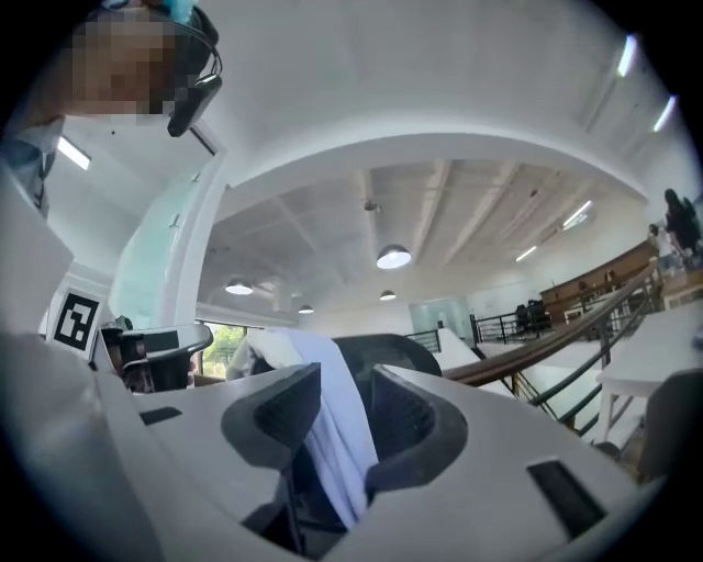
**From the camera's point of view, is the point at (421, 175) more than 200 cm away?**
yes

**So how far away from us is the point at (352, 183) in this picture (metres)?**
I'd estimate 2.653 m.

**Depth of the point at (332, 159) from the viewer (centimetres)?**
84.5 cm or so.

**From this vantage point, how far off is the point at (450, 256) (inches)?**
217.1 in or so.

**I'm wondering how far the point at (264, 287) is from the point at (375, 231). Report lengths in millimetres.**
Close to 2983 mm.

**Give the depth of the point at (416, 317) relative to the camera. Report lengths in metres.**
Depth: 6.198 m.

